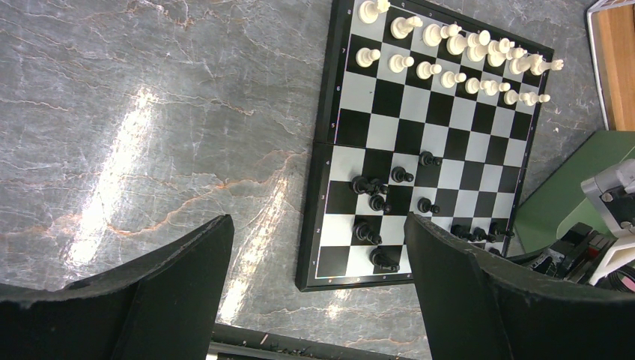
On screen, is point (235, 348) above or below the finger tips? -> Below
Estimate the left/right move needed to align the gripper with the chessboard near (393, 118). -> Right 7.0cm
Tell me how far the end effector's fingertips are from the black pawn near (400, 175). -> ~19.0cm
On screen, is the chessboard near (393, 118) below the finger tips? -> No
